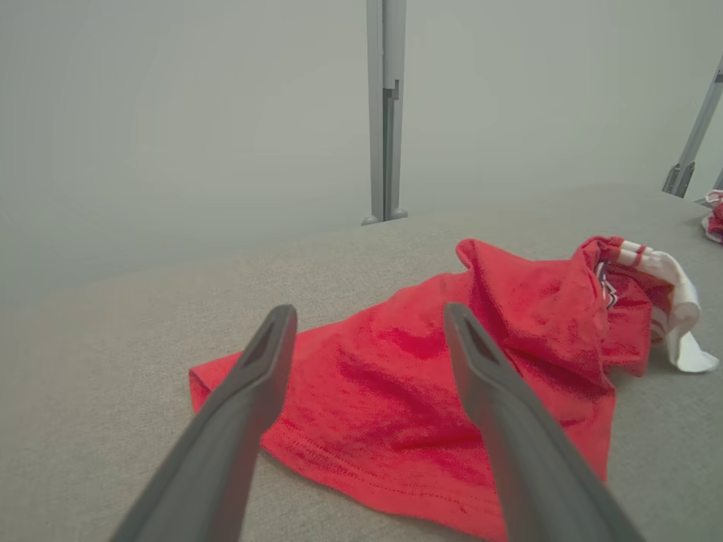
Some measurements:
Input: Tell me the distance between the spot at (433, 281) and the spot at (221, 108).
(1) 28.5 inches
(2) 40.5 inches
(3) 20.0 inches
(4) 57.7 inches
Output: (3) 20.0 inches
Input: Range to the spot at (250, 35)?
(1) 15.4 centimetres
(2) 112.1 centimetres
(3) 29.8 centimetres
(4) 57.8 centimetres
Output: (4) 57.8 centimetres
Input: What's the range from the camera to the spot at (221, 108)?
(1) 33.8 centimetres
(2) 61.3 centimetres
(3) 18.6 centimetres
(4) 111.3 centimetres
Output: (2) 61.3 centimetres
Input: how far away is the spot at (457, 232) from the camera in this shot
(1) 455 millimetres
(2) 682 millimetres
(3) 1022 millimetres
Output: (1) 455 millimetres
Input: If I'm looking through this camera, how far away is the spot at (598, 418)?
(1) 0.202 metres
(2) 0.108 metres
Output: (1) 0.202 metres
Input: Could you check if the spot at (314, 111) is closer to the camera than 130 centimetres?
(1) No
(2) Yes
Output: (2) Yes
